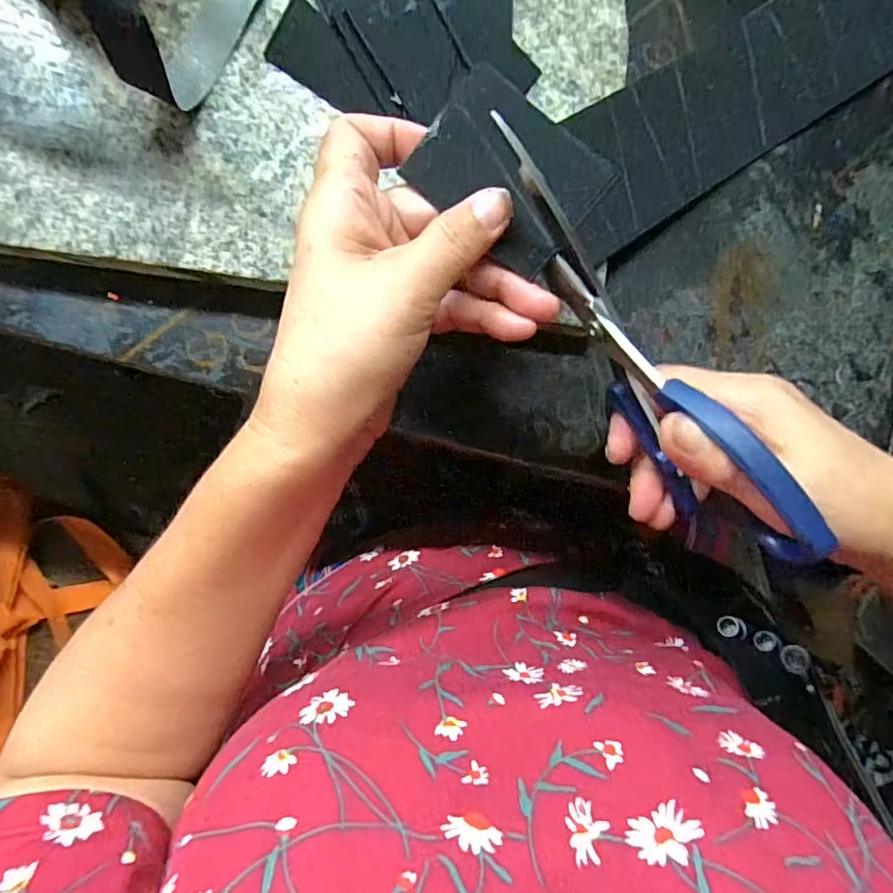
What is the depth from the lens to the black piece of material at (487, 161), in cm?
21.4
